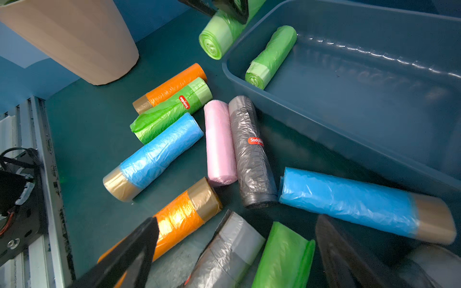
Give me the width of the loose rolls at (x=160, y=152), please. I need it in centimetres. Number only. 4.7
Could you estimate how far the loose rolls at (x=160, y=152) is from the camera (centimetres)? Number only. 24.8
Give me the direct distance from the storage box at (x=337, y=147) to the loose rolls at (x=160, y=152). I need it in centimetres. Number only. 25.0
